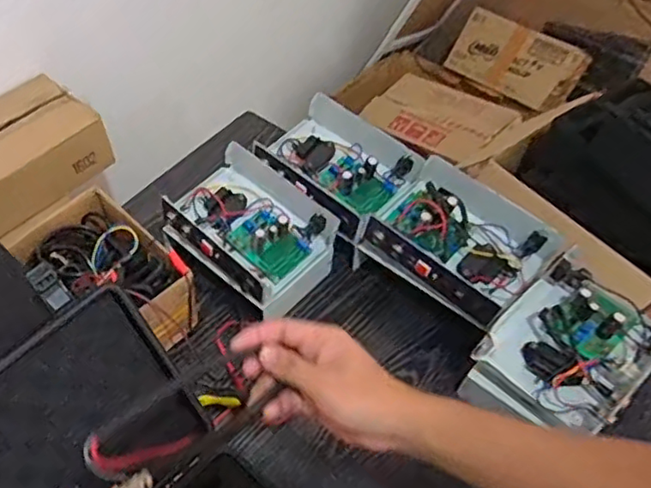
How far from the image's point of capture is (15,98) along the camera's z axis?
109.9 cm

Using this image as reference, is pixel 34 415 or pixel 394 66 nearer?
pixel 34 415

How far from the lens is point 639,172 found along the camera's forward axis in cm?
98.5

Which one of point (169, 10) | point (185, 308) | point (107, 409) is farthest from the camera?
point (169, 10)

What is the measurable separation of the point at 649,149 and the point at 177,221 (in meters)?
0.648

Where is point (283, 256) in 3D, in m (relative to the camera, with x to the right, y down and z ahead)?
(-0.062, 0.019, 0.844)

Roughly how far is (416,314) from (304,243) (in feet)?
0.613

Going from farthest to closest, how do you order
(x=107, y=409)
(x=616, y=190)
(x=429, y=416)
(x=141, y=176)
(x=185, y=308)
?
(x=141, y=176), (x=616, y=190), (x=185, y=308), (x=107, y=409), (x=429, y=416)

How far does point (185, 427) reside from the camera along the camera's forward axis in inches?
24.56

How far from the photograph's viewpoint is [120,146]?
206.2 centimetres

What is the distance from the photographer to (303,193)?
34.08 inches

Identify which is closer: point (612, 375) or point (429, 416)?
point (429, 416)

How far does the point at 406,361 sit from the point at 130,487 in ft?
1.623

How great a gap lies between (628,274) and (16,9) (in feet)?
5.476

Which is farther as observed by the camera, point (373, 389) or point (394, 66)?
point (394, 66)

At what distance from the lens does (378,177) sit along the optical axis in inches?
36.87

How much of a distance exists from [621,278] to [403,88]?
972 millimetres

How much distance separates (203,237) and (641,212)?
2.192 ft

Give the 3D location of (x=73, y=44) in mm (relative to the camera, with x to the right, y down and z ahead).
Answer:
(-781, -619, 1820)

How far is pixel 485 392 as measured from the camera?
0.770 metres

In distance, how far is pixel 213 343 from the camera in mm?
793

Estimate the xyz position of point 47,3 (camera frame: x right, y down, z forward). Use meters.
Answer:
(-0.820, -0.709, 1.729)

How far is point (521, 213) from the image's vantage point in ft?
2.805
